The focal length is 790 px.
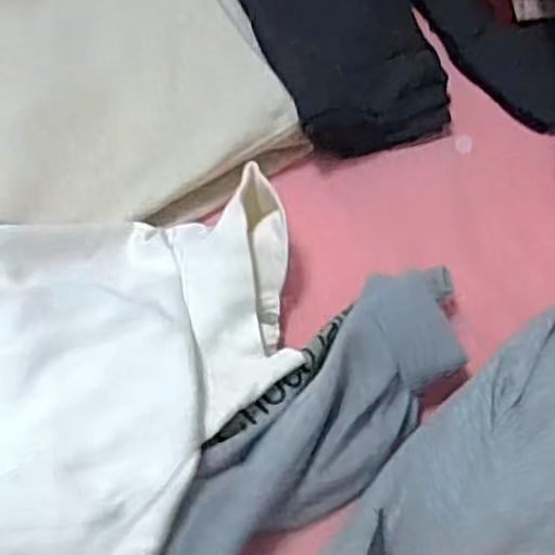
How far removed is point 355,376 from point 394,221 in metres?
0.204

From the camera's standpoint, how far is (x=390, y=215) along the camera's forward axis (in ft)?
2.346

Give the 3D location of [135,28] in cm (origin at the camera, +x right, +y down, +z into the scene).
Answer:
(-12.6, -21.9, 71.4)

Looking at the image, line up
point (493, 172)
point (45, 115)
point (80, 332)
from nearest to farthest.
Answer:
point (80, 332), point (45, 115), point (493, 172)

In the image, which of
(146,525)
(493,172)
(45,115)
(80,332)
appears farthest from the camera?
(493,172)

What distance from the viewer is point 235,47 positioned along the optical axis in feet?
2.334

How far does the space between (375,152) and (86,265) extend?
0.292 m

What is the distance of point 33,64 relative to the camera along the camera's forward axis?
67.9 cm

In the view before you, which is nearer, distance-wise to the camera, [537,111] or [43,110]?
[43,110]

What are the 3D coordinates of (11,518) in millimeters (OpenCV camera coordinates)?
(-160, 145, 472)

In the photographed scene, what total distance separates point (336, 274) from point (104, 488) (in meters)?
0.278

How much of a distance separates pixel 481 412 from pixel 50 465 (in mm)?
280

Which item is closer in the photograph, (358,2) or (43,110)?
(43,110)

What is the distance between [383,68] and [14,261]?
0.362m

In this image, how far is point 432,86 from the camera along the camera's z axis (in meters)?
0.725

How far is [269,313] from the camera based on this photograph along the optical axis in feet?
2.072

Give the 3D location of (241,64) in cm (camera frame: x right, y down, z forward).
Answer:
(-3.1, -18.6, 70.4)

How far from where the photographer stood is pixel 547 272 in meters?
0.682

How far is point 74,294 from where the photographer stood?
0.573 meters

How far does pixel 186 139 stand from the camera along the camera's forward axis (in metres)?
0.680

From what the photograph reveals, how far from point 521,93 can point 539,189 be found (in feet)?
0.338

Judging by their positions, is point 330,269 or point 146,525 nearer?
point 146,525

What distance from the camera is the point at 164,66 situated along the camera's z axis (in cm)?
70.5
